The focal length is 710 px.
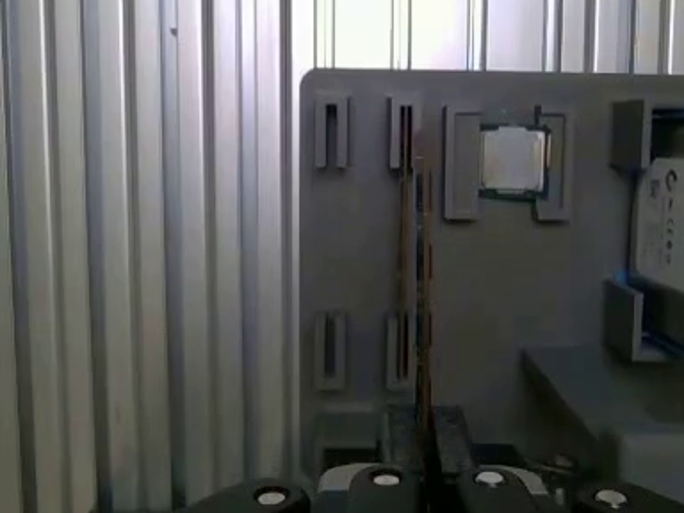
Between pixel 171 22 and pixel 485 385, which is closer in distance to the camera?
pixel 171 22

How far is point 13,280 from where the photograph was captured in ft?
1.214

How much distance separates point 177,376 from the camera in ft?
1.239

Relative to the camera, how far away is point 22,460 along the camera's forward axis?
386 mm

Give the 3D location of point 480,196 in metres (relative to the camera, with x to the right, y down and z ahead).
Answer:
(0.071, -0.031, 0.356)

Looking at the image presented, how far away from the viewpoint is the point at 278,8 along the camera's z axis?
348mm

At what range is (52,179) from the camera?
361 mm

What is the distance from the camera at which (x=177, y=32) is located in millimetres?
350

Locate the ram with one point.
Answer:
(419,273)

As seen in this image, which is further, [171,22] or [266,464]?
[266,464]

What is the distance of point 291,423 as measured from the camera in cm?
38.2

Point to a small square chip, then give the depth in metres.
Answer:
(513, 157), 0.346 metres

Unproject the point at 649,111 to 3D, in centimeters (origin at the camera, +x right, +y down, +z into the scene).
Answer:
(14.1, -6.7, 31.3)

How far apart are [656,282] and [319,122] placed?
0.178 meters

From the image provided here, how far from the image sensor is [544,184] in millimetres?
346

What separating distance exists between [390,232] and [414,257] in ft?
0.058

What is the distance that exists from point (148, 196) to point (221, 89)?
6.6 centimetres

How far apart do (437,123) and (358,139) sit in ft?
0.132

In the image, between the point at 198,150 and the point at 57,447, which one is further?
the point at 57,447
